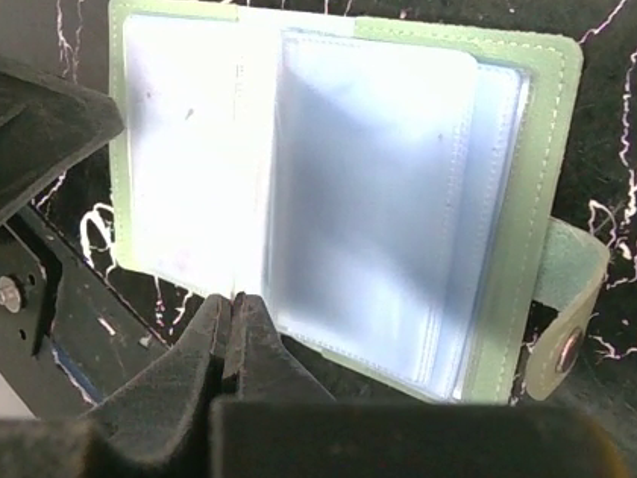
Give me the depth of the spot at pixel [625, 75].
0.147m.
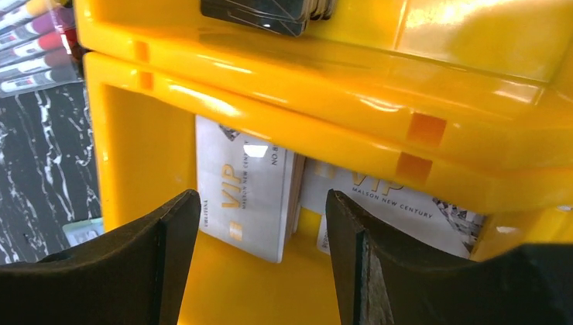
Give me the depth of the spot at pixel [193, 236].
0.135m.
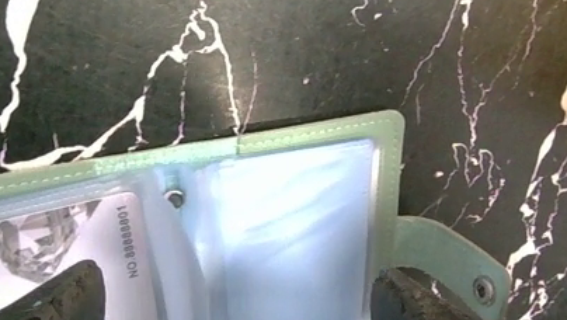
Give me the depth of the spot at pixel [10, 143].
0.161m.
